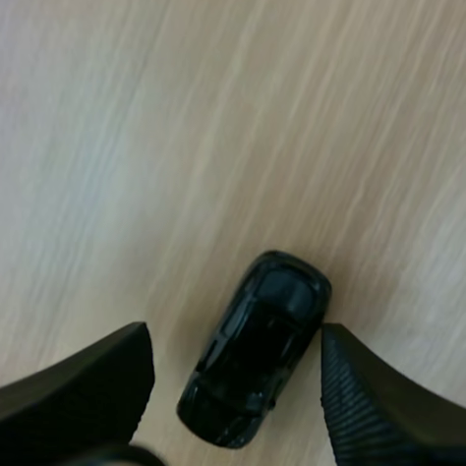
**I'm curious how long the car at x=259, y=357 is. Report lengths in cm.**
7 cm

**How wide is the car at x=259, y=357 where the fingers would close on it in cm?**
3 cm

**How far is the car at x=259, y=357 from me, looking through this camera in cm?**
12 cm

